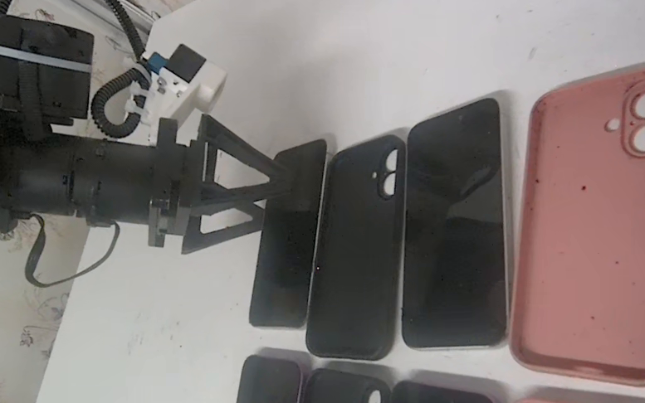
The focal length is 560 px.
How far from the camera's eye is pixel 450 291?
34.1 centimetres

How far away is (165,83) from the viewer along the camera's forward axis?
0.439 meters

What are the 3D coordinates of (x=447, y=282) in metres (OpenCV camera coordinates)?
(0.076, 0.047, 0.345)

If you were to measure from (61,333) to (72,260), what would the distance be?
126 millimetres

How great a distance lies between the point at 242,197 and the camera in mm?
402

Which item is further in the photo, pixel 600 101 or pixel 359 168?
pixel 359 168

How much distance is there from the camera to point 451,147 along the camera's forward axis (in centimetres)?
37.4

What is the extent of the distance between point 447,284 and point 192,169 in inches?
7.23

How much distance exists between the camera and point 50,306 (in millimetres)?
795

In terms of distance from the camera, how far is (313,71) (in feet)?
1.712

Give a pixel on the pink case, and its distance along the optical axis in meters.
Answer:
(603, 230), 0.299 meters

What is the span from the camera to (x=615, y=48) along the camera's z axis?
329 millimetres

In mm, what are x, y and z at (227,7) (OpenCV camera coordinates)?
(-119, -221, 687)

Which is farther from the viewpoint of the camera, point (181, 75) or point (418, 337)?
point (181, 75)

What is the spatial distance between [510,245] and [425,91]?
136 millimetres

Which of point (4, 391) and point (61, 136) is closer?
point (61, 136)

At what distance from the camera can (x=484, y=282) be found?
1.076ft

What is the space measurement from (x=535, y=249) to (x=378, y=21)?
0.242 m
